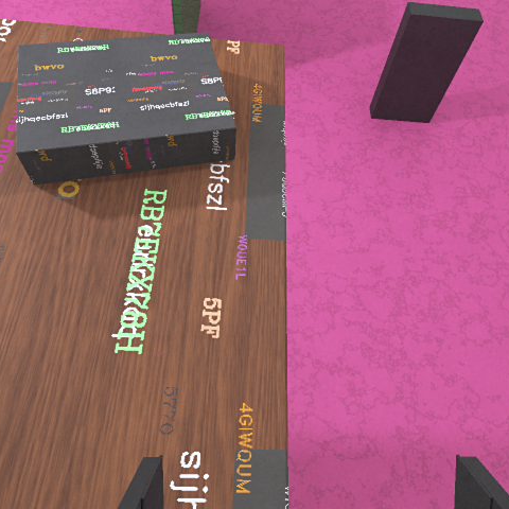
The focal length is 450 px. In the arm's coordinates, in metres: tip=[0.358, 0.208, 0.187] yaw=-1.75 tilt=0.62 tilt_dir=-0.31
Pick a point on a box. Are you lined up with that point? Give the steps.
Box: at (120, 106)
Where the gripper would land if lowered vertically: below the picture
Offset right in the picture ≈ -0.139 m
Offset up in the picture ≈ 0.352 m
Picture right, in the arm's axes = (cos(yaw), sin(yaw)) = (cos(-1.75), sin(-1.75)) = (-0.178, -0.984)
Picture up, in the arm's axes = (-sin(yaw), cos(yaw)) = (0.984, -0.178)
Move = offset right × picture right + offset up × picture up = -0.139 × (-0.178, -0.984) + 0.352 × (0.984, -0.178) = (0.371, 0.074) m
Target = tip + move = (0.358, 0.208) + (0.371, 0.074) = (0.729, 0.282) m
Length of the move = √(0.371² + 0.074²) = 0.378 m
Lined up (within 0.02 m)? 0.378 ≥ 0.02, so no
